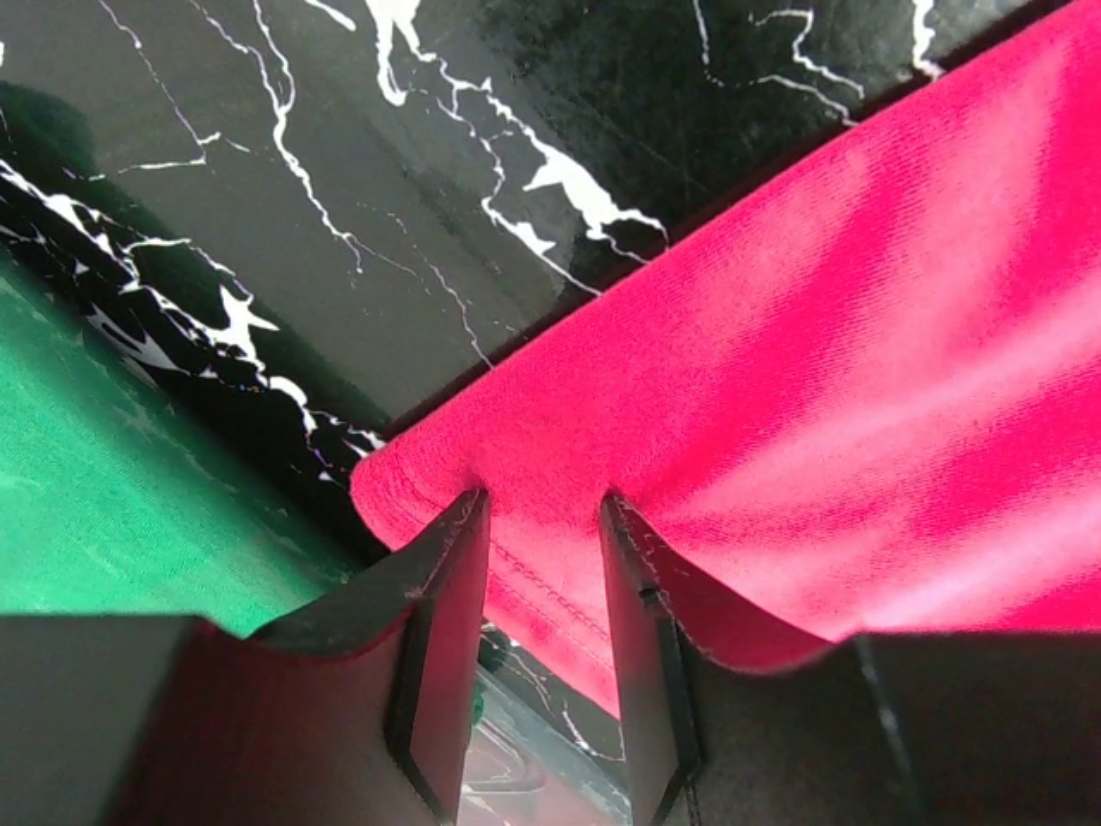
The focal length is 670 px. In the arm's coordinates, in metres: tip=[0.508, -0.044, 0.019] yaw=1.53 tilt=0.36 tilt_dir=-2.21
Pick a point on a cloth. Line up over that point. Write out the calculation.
Cloth: at (838, 394)
Where the gripper would land: (544, 506)
Error right in the image ≈ 0.051 m
Error up in the image ≈ 0.043 m
Image right, in the arm's axes = (cos(yaw), sin(yaw)) = (cos(1.53), sin(1.53)) = (0.041, 0.999)
Image up, in the arm's axes = (-sin(yaw), cos(yaw)) = (-0.999, 0.041)
Move = error right * image right + error up * image up = 0.051 * (0.041, 0.999) + 0.043 * (-0.999, 0.041) = (-0.041, 0.053) m
New position = tip + move = (0.508, -0.044) + (-0.041, 0.053) = (0.467, 0.009) m
Distance to move = sqrt((-0.041)^2 + 0.053^2) = 0.067 m
Lined up to begin with (within 0.02 m)? 0.067 >= 0.02, so no
